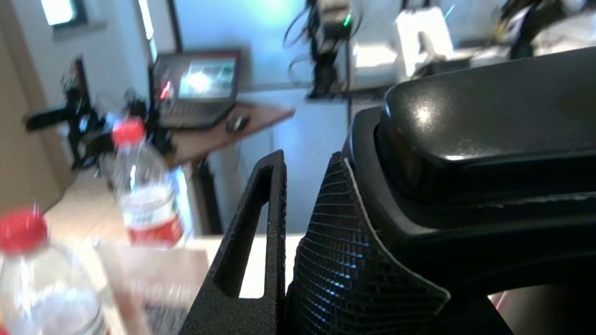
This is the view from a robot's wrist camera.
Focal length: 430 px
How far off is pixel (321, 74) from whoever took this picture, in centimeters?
From the lens, pixel (321, 74) is about 138.4 centimeters away.
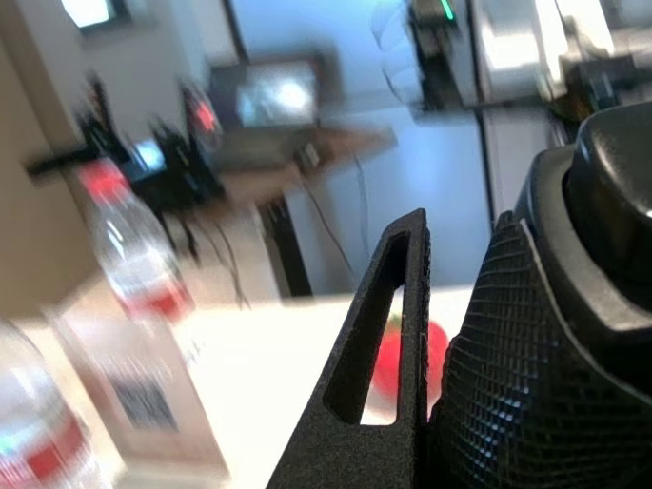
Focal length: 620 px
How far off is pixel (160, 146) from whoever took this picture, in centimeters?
From the lens, pixel (160, 146) is about 119.5 centimeters away.
